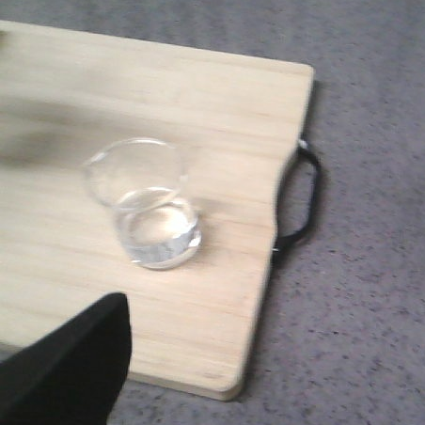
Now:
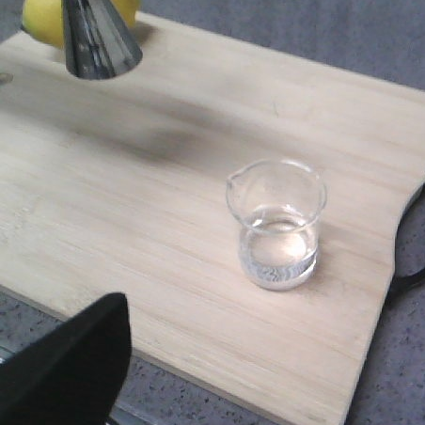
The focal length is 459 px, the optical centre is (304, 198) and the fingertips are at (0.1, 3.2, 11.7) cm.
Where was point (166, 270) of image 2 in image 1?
[49, 269]
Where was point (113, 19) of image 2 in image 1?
out of view
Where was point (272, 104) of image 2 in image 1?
[139, 93]
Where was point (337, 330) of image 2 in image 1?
[226, 294]
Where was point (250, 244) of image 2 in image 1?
[130, 230]
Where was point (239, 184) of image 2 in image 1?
[99, 171]
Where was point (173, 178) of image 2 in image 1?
[44, 179]
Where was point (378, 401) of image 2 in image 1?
[275, 351]
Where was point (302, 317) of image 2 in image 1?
[191, 288]
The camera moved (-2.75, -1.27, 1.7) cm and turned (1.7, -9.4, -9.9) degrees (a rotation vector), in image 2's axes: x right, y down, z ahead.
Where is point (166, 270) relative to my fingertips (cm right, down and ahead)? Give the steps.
In image 1: (49, 269)
Lens distortion: small
With the camera's turn undone = (49, 269) rotated by (-1.7, 9.4, 9.9) degrees = (130, 242)
Parallax in x = 130 − 166 = -36 px
Pixels from centre = 130 − 304 = -174 px
Depth = (focal length × move right − pixels from centre × move ahead) / parallax = (459 × (-2.75) − (-174) × 1.7) / (-36) = (-1262.25 − (-295.8)) / (-36) = -966.45 / (-36) = 26.8 cm
Right of the camera = (x − centre x) × depth / focal length = (166 − 304) × 26.8 / 459 = -8.1 cm
Down from the camera = (y − centre y) × depth / focal length = (270 − 198) × 26.8 / 459 = 4.2 cm
From the fingertips = (right, down, depth) − fingertips = (-8.1, 4.2, 26.8) − (0.1, 3.2, 11.7) = (-8.2, 1.0, 15.1) cm
Between the fingers? no
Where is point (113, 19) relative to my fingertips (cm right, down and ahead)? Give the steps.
In image 1: out of view, so can't triangulate
Depth by eye ≈ 24.5 cm
Right of the camera = (x − centre x) × depth / focal length = (113 − 304) × 24.5 / 459 = -10.2 cm
Down from the camera = (y − centre y) × depth / focal length = (19 − 198) × 24.5 / 459 = -9.6 cm
From the fingertips = (right, down, depth) − fingertips = (-10.2, -9.6, 24.5) − (0.1, 3.2, 11.7) = (-10.3, -12.8, 12.8) cm
Between the fingers? no
